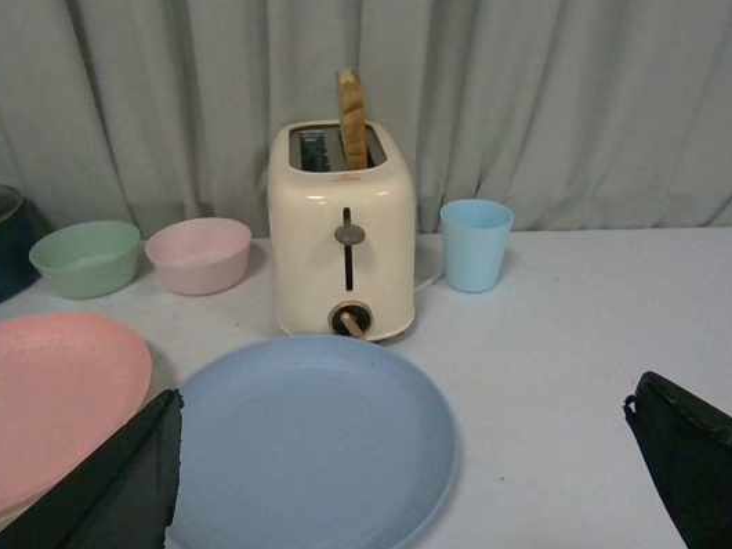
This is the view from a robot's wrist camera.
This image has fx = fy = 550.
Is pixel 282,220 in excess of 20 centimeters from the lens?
Yep.
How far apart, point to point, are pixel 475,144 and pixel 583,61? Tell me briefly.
Around 14.1 centimeters.
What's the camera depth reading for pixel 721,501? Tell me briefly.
That's 8.2 centimeters.
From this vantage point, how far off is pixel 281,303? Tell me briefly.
Roughly 51.3 centimeters.
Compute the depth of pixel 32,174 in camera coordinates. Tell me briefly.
Roughly 62.9 centimeters from the viewpoint.
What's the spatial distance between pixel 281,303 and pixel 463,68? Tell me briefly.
It comes to 32.6 centimeters.
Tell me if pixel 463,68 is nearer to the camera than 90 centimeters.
Yep.
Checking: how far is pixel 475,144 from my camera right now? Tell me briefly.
Pixel 475,144 sits about 64.1 centimeters away.
